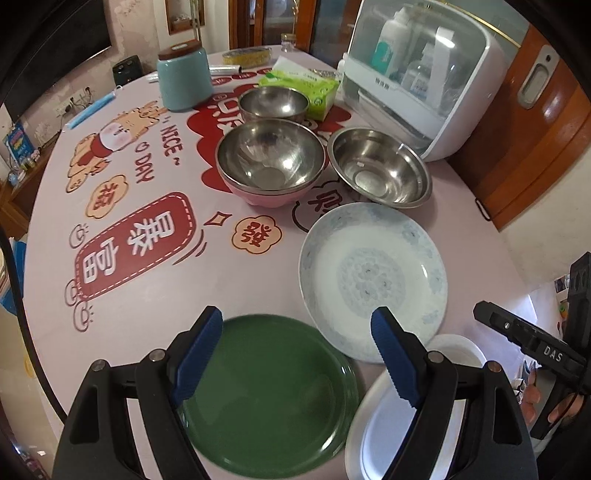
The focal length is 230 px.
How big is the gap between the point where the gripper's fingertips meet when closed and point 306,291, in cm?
8.7

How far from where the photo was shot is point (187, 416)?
0.155 metres

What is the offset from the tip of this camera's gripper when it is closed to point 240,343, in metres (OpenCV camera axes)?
(-0.050, 0.053, 0.065)

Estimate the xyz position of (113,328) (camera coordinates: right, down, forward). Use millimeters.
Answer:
(-211, 92, 191)

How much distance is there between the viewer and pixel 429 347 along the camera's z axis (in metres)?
0.199

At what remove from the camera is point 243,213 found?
26.6 cm

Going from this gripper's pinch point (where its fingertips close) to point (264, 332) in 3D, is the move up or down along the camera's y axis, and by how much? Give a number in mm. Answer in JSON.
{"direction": "down", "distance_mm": 41}

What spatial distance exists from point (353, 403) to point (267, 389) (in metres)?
0.084

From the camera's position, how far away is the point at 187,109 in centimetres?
35.3

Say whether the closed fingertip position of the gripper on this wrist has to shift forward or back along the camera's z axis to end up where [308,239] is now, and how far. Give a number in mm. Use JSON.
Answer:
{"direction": "forward", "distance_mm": 98}

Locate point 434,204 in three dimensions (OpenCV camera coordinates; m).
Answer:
(0.225, -0.073, 0.309)

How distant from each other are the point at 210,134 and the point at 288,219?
0.209m

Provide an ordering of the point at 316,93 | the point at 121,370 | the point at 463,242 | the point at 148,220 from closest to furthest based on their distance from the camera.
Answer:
the point at 121,370 → the point at 148,220 → the point at 463,242 → the point at 316,93

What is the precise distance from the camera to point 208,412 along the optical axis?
0.542 feet

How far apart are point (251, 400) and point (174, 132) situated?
16.25 inches

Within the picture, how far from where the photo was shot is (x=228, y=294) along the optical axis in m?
0.226

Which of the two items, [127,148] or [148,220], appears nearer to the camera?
[148,220]

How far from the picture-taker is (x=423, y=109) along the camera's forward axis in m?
0.243

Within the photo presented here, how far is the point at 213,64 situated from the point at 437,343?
2.464 ft

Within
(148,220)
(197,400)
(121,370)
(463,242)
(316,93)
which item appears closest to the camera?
(121,370)

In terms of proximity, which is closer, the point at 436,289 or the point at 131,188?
the point at 436,289

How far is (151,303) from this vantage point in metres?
0.211

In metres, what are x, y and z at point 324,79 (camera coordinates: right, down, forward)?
(0.054, -0.301, 0.318)

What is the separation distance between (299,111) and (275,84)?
7.5 centimetres

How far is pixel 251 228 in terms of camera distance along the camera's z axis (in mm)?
259

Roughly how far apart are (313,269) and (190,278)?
133 mm
